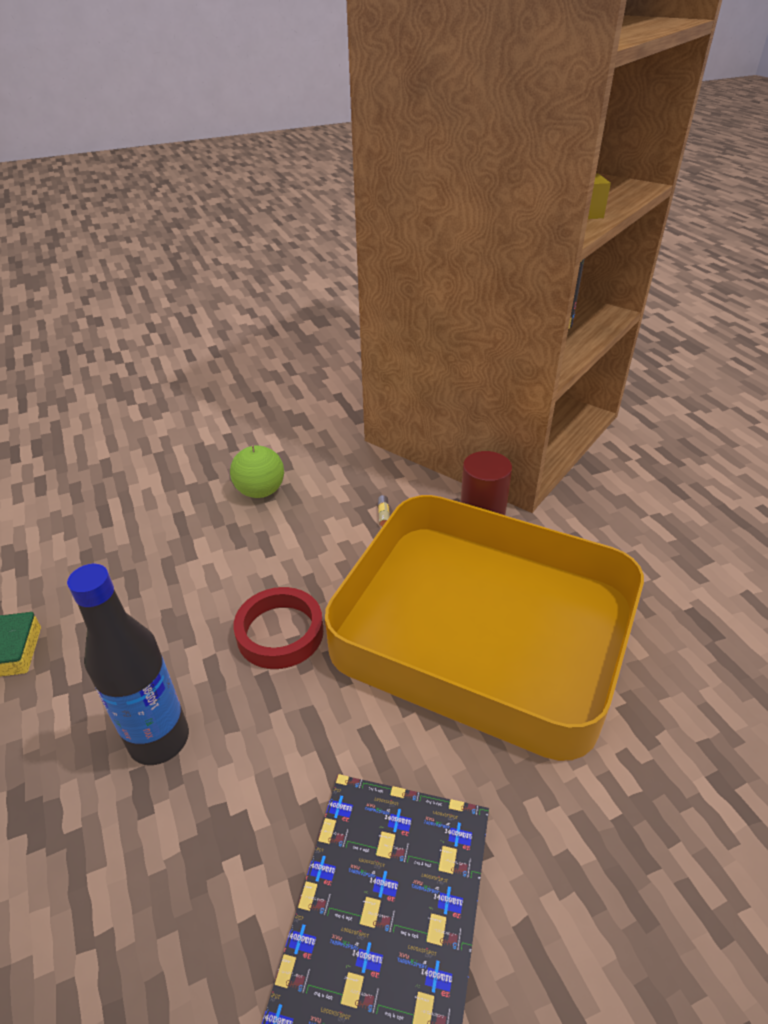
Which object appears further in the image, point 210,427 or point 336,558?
point 210,427

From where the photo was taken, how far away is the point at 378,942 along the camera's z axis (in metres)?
0.525

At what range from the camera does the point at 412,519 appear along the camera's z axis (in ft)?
2.866

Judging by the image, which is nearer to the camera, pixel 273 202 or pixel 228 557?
pixel 228 557

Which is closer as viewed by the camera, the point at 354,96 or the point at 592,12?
the point at 592,12

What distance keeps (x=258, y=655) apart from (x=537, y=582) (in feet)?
1.117

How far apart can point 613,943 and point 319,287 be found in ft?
4.298

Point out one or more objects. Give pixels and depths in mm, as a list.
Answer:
- bin (489, 623): 770 mm
- cylinder (486, 481): 830 mm

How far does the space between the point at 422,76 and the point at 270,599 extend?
1.891 ft

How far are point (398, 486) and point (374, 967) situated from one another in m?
0.591

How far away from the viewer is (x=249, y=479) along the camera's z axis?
2.965 feet

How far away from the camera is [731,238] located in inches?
65.91

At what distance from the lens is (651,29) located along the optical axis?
0.687 meters

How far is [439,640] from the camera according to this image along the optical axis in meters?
0.753

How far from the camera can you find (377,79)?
714 millimetres

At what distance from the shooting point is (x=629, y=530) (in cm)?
88.7

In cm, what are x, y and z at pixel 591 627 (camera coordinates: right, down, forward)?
(23.5, 13.1, 76.4)

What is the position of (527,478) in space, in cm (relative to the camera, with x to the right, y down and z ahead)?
(18.8, -4.4, 88.7)
